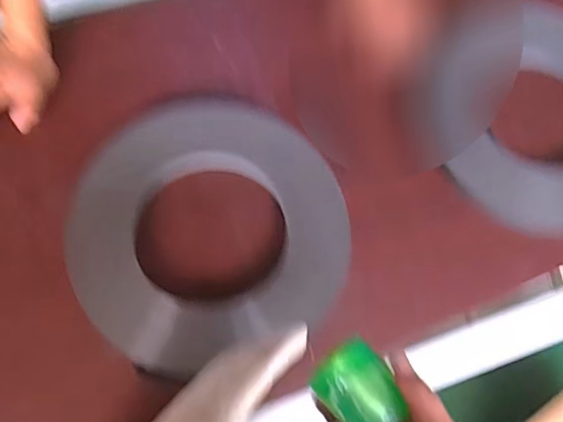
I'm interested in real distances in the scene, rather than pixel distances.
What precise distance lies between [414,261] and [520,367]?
714 mm

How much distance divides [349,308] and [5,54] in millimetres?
555

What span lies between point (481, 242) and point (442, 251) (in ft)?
0.17

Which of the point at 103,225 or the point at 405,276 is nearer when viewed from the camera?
the point at 103,225

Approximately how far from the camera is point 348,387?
408mm

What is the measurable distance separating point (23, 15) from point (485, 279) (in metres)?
0.69

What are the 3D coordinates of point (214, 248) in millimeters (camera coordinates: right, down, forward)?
(-83, 46, 649)

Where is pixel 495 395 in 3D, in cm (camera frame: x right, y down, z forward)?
(48.1, 41.8, 121.8)

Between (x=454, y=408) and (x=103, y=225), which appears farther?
(x=454, y=408)

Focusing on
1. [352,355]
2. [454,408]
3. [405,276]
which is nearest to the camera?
[352,355]

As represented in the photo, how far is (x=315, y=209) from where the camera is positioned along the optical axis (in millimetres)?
690

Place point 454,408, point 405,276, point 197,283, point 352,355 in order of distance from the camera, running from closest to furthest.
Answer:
point 352,355 < point 197,283 < point 405,276 < point 454,408

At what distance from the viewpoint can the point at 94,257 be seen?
2.077 feet

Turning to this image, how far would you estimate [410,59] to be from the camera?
29.00 inches

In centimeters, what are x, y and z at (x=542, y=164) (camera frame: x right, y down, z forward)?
(38.3, -6.8, 79.5)

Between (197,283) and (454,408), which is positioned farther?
(454,408)

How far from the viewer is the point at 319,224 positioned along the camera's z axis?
68.9 centimetres

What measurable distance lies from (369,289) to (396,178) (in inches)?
6.07

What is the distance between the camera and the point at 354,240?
2.354 feet

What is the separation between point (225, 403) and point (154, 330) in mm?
317

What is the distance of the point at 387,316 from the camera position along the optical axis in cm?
70.0

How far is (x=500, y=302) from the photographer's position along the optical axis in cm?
73.1

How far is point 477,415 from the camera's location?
1.21 meters
